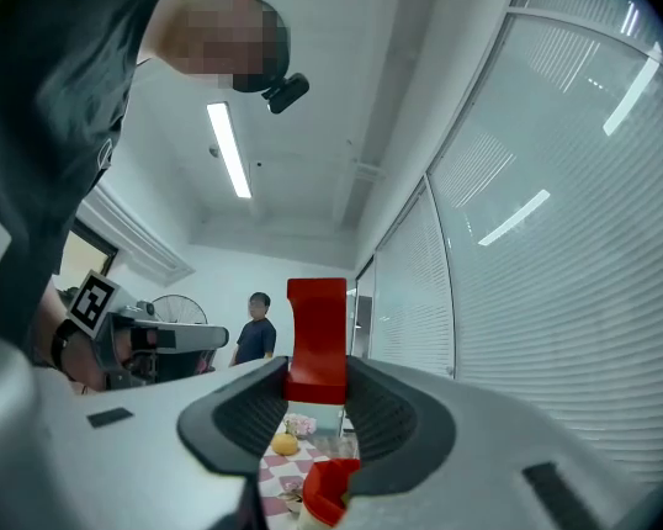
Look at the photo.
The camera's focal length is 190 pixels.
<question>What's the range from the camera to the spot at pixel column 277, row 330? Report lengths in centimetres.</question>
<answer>It's roughly 247.2cm from the lens.</answer>
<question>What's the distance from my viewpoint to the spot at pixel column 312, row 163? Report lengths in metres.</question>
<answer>About 2.301m from the camera.</answer>
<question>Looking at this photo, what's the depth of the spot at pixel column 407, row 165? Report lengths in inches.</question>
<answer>It's roughly 57.9in from the lens.</answer>
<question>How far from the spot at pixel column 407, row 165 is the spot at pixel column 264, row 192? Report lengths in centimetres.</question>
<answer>roughly 230.1cm</answer>
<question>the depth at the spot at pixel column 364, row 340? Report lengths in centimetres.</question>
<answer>I'd say 259.4cm.</answer>
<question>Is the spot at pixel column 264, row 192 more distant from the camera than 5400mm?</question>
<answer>no</answer>
